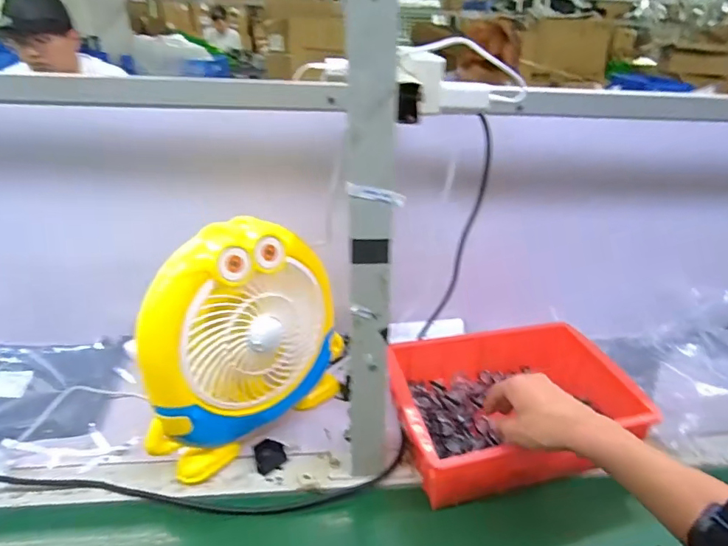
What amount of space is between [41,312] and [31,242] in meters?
0.135

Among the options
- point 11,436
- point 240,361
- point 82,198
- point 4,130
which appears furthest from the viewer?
point 82,198

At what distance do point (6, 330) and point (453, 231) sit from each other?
83.1cm

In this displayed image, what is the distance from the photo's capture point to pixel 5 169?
925 millimetres

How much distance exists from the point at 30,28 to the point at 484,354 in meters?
1.508

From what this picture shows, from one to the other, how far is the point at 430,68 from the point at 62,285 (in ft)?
2.839

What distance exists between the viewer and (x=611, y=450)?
382 millimetres

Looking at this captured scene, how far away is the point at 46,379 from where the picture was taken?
0.711 metres

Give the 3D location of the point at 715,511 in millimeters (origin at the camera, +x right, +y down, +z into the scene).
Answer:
(254, 173, 324)

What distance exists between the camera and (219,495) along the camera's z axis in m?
0.539

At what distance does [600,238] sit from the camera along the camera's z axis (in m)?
1.383

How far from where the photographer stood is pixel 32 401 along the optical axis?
673 mm

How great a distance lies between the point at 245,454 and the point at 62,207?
694mm

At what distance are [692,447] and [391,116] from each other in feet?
1.869

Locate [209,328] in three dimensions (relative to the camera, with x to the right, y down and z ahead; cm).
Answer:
(-16.2, 5.9, 51.9)

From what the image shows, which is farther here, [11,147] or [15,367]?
[11,147]

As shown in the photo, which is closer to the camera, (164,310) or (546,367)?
(164,310)

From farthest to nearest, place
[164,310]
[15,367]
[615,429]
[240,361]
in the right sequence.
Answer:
[15,367] → [240,361] → [164,310] → [615,429]

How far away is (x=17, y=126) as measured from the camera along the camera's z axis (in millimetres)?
909

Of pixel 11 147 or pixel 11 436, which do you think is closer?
pixel 11 436

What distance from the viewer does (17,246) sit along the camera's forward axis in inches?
37.00

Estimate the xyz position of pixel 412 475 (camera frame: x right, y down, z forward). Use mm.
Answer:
(58, 236, 549)

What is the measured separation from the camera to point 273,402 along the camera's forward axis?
587 millimetres
